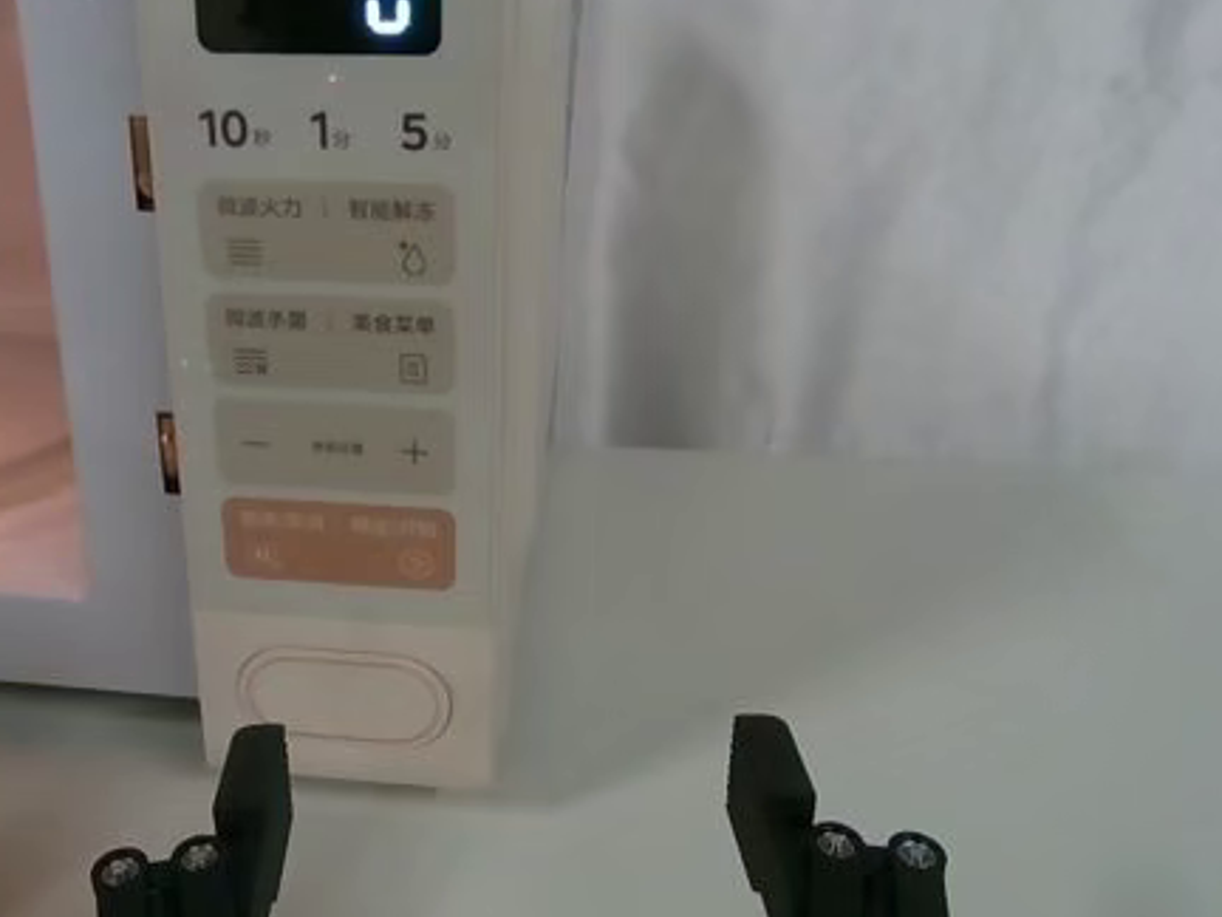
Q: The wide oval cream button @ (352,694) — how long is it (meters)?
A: Roughly 0.057 m.
